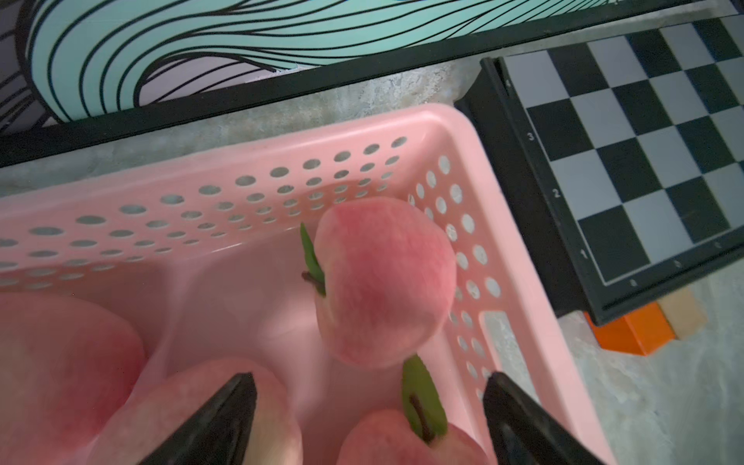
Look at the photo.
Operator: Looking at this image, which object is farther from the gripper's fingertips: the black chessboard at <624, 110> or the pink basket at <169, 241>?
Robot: The black chessboard
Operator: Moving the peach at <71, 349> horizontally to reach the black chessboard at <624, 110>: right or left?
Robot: Right
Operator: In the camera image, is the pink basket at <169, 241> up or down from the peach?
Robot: Up
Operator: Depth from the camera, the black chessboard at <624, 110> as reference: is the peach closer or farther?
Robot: Closer
